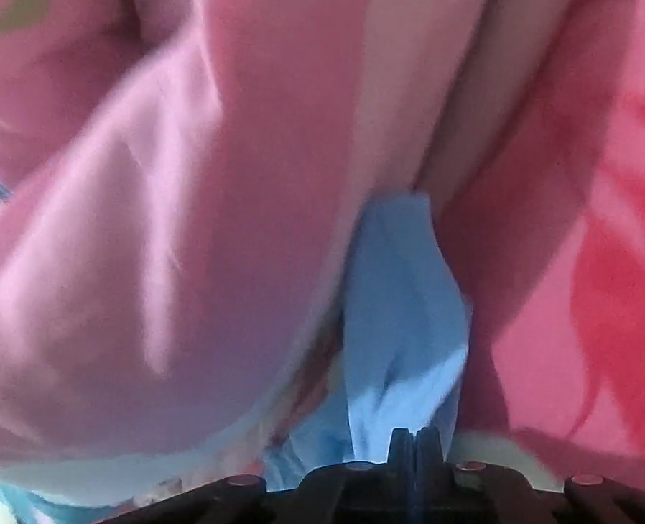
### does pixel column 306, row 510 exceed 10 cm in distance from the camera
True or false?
false

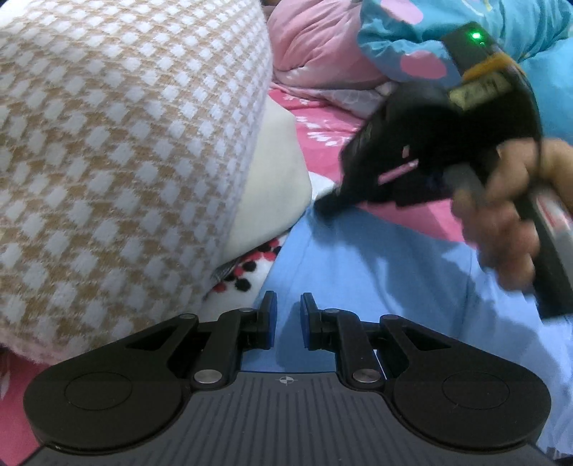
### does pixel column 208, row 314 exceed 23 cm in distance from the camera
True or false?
false

